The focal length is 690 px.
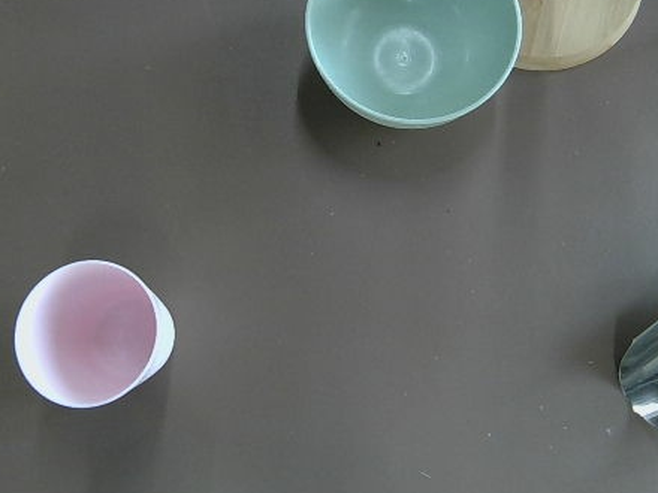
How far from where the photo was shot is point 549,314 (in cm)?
45.2

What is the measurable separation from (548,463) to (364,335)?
0.457 ft

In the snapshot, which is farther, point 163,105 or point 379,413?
point 163,105

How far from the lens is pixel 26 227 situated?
46.4 centimetres

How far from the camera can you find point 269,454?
1.442 feet

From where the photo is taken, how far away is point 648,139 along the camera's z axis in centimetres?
47.0

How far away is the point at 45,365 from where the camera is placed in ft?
1.282

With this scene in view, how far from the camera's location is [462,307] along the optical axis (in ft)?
1.487

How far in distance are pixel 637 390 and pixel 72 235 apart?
14.86 inches

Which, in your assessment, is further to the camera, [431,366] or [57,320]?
[431,366]

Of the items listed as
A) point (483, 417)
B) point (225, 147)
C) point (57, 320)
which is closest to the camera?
point (57, 320)

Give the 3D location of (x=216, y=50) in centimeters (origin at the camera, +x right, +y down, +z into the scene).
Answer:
(-7.9, -13.9, 48.2)

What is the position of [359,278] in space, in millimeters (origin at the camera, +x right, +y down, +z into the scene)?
(20, 21, 456)

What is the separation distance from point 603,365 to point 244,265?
241 millimetres

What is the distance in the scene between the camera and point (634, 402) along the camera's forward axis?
43.6 cm

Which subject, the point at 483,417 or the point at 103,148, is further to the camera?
the point at 103,148

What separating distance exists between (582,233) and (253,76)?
9.79 inches

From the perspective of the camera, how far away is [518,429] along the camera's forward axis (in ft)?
1.447

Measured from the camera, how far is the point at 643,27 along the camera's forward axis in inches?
19.01

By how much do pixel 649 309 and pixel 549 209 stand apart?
9.1 centimetres

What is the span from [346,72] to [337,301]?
0.153 meters

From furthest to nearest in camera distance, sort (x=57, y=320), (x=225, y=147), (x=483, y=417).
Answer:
(x=225, y=147)
(x=483, y=417)
(x=57, y=320)

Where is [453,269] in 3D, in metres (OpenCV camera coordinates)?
(0.083, 0.015, 0.457)
